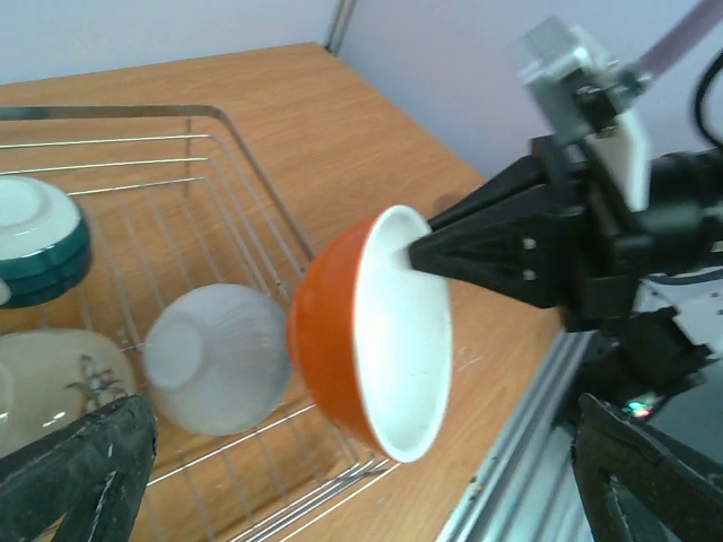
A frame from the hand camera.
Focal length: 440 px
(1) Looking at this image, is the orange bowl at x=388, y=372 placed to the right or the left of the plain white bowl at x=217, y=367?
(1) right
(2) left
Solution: 1
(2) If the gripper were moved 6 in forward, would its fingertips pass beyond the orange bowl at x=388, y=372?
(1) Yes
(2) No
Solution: 1
